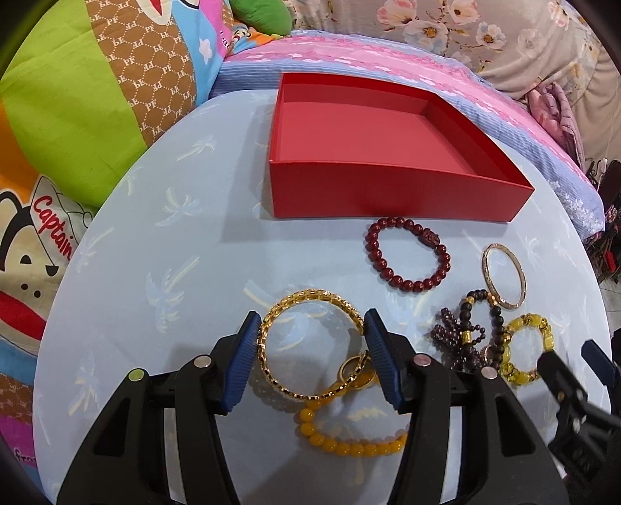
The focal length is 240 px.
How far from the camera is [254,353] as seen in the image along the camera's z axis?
4.15 inches

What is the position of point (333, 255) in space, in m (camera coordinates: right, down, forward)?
(0.015, 0.002, 0.156)

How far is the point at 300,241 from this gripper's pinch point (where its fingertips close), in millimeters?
53

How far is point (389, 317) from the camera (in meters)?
0.13

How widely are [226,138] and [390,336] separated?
254 mm

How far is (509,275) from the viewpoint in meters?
0.15

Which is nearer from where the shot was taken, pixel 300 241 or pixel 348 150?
pixel 300 241

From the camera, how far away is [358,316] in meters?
0.13

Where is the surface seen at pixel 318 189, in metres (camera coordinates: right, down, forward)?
(0.005, -0.040, 0.148)

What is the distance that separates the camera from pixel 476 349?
0.12 meters

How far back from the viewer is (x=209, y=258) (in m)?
0.15

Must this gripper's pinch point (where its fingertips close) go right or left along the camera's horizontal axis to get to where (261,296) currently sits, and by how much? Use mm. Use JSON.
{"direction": "left", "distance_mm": 29}

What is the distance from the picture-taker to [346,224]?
0.17m

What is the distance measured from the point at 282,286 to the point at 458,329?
0.364 ft

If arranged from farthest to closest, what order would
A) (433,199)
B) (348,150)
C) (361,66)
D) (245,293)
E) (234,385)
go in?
(361,66)
(348,150)
(433,199)
(245,293)
(234,385)

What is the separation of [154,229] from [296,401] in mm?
160

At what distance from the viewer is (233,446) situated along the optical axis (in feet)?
0.29

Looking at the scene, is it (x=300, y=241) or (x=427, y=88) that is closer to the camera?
(x=300, y=241)

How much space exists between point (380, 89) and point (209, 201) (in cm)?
29.2

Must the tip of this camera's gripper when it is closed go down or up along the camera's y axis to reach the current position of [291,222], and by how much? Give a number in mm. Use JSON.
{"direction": "up", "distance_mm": 57}

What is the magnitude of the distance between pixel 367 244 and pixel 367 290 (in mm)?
33

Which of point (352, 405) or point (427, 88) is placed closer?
point (352, 405)

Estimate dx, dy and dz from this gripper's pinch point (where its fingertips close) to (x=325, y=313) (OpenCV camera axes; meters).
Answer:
(0.009, 0.000, 0.003)

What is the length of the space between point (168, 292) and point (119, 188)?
0.15 metres

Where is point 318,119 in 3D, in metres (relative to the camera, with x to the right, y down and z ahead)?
(0.011, -0.166, 0.266)

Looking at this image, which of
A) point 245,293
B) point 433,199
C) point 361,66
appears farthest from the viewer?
point 361,66

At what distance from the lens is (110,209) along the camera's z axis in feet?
0.56
